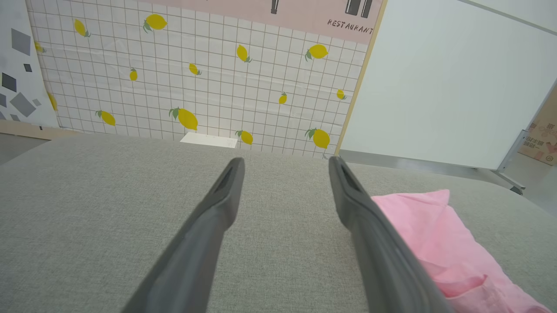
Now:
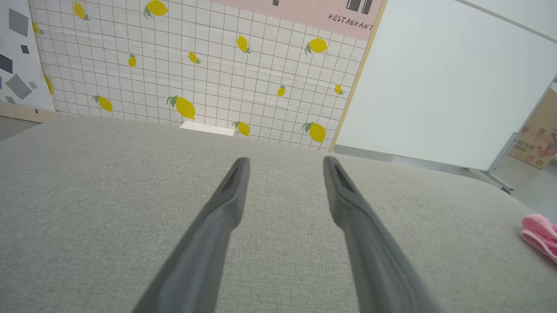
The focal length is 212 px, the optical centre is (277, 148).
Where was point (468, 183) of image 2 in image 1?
[480, 187]
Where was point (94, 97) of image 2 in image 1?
[97, 112]
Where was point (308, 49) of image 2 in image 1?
[308, 56]
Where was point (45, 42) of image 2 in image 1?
[48, 60]
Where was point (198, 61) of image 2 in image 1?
[199, 73]
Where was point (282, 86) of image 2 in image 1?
[283, 93]
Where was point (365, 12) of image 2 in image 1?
[365, 16]
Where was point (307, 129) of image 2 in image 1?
[310, 136]
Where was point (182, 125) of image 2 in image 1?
[184, 137]
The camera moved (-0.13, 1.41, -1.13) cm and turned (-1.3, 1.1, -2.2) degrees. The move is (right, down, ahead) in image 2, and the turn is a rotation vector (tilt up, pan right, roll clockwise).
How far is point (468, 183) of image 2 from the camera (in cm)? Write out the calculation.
Match in image 1: (480, 187)
Lens distortion: too large to triangulate
Depth ≈ 50.4 cm
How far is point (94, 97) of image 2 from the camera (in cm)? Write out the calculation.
Match in image 1: (97, 112)
Lens distortion: too large to triangulate
Depth ≈ 89.7 cm
